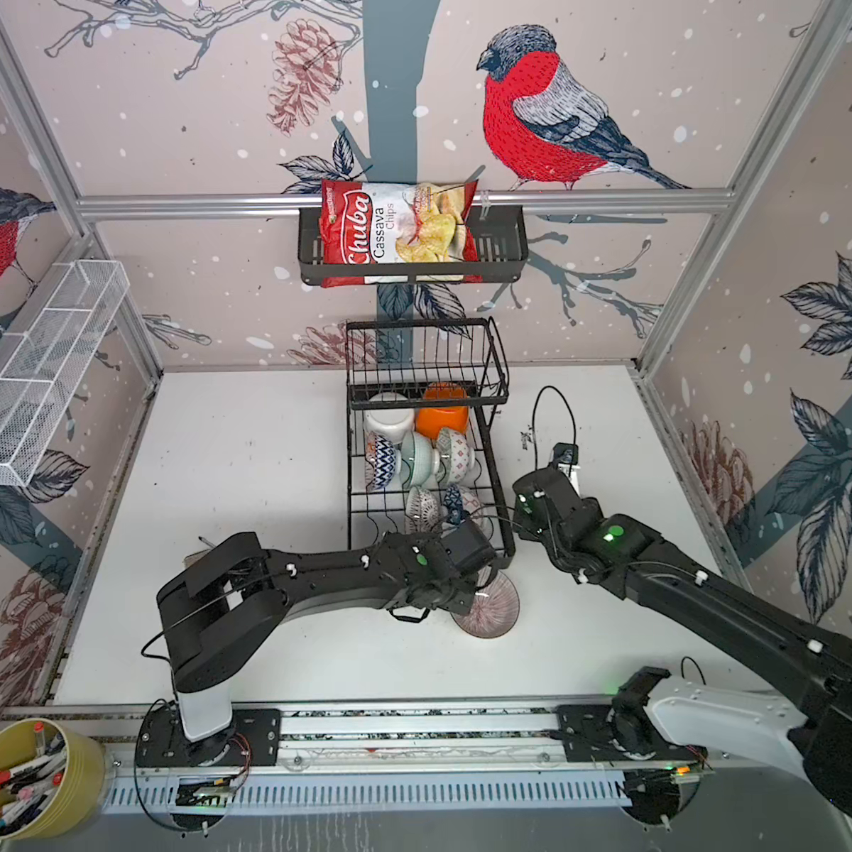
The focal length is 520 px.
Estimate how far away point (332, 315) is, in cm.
117.4
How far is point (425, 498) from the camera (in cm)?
87.8
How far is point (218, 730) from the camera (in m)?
0.629
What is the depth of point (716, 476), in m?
1.029
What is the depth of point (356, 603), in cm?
56.0
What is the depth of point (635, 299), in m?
1.145
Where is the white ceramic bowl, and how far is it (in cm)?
(390, 415), 104.0 cm
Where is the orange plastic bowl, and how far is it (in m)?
(429, 421), 1.036 m
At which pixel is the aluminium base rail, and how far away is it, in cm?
(439, 755), 73.5 cm
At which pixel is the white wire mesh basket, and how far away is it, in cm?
(7, 435), 71.7 cm
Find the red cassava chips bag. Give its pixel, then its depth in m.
(361, 224), 0.896 m
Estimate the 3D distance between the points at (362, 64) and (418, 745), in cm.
103.1
